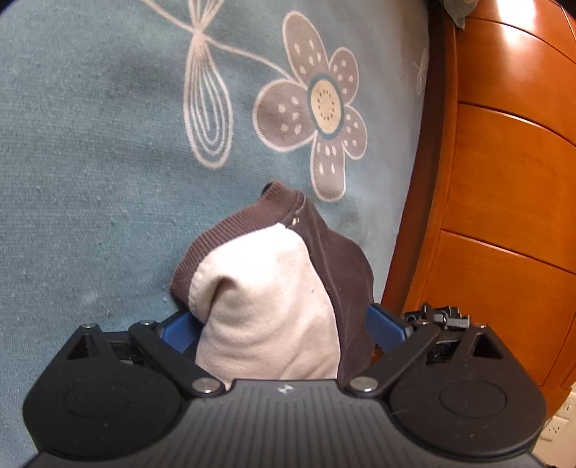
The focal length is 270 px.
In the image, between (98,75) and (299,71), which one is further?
(299,71)

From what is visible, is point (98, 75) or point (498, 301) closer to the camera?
point (98, 75)

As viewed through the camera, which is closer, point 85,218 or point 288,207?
point 85,218

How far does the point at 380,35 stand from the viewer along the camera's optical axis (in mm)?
242

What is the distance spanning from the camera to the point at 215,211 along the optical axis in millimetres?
148

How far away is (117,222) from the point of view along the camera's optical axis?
0.341ft

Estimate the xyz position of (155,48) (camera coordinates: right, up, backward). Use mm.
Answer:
(-60, 89, -88)

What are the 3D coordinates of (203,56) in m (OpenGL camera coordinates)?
(-0.042, 0.096, -0.110)

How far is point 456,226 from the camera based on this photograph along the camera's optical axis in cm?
41.9

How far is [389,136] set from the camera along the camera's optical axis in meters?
0.322

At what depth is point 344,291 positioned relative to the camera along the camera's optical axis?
8.43 inches

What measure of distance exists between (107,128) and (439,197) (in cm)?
48.2

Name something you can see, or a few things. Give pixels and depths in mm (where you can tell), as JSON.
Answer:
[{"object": "teal flowered bedsheet", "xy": [90, 180], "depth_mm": 88}, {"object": "brown garment", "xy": [335, 252]}]

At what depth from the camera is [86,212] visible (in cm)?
9.1

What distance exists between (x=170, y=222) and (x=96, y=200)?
0.136 ft

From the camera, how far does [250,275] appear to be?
4.70 inches

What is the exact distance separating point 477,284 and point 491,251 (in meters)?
0.067

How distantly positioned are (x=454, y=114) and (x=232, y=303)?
0.508 metres
